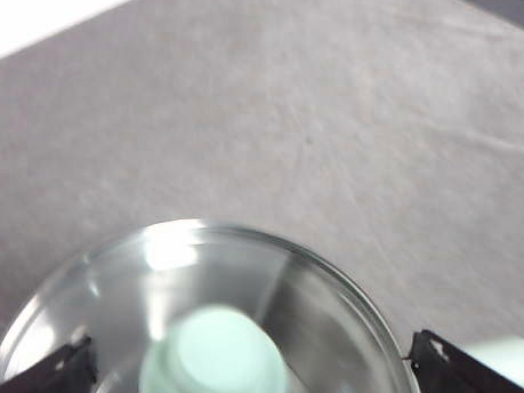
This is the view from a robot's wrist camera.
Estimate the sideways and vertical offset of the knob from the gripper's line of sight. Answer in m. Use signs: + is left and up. (0.013, -0.026)
